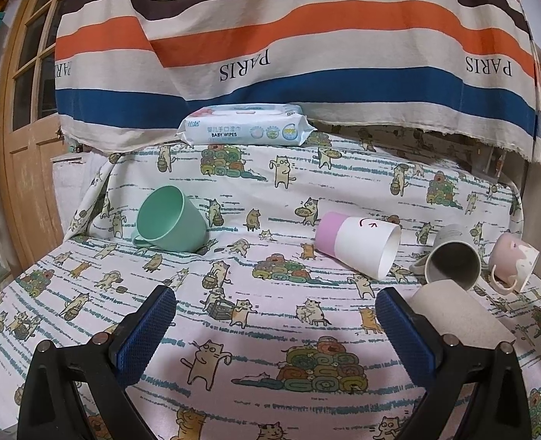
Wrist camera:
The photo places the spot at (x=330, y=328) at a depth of 9 inches.
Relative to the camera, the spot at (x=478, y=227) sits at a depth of 15 inches.
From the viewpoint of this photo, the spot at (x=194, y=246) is 14 inches away.
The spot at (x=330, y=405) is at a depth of 5 inches.
